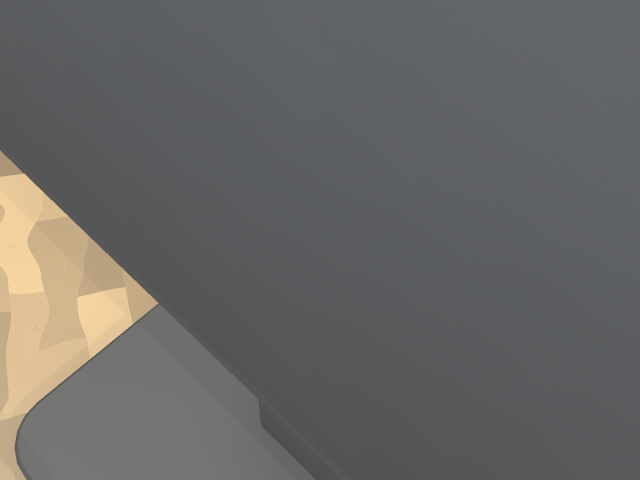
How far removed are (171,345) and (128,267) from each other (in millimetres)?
78

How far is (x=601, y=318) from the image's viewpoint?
17.4 cm

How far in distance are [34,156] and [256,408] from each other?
0.497 ft

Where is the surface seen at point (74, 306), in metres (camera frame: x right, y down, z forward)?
(-0.123, 0.033, 0.499)

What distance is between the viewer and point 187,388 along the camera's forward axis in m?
0.466

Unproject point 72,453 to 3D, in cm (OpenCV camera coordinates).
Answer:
(-11.1, 9.6, 44.9)

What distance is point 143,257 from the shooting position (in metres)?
0.381

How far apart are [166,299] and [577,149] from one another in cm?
26.7

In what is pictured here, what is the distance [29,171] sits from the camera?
1.418 ft

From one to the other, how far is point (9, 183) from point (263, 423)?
0.661ft

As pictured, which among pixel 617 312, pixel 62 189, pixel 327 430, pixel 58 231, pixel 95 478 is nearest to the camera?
pixel 617 312

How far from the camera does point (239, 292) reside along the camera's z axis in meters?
0.319

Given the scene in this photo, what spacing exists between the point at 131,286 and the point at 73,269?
3.2 cm

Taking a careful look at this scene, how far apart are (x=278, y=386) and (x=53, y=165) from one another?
0.419 ft

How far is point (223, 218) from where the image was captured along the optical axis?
28.6 cm

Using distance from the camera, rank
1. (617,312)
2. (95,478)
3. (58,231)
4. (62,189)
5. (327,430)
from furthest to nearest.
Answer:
(58,231), (95,478), (62,189), (327,430), (617,312)

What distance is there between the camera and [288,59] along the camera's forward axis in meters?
0.199

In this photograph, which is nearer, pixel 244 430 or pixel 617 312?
pixel 617 312

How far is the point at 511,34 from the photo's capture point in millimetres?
145

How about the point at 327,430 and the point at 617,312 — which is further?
the point at 327,430

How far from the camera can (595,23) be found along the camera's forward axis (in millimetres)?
131

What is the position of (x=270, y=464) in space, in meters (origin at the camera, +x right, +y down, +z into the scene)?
(-0.022, 0.100, 0.447)

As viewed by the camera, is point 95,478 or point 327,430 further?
point 95,478
